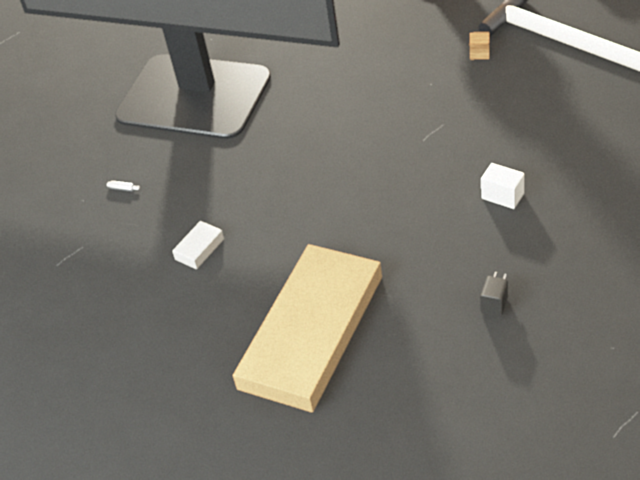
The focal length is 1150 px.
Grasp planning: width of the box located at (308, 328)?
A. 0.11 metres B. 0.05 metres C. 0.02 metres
A.
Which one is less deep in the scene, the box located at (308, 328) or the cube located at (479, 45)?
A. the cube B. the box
B.
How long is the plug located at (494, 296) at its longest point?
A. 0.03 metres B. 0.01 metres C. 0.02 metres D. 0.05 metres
D.
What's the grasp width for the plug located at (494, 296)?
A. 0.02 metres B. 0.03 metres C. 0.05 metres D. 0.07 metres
B.
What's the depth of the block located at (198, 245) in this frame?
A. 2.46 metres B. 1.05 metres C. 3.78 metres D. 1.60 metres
D.
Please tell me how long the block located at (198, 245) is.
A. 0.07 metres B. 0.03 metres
A.
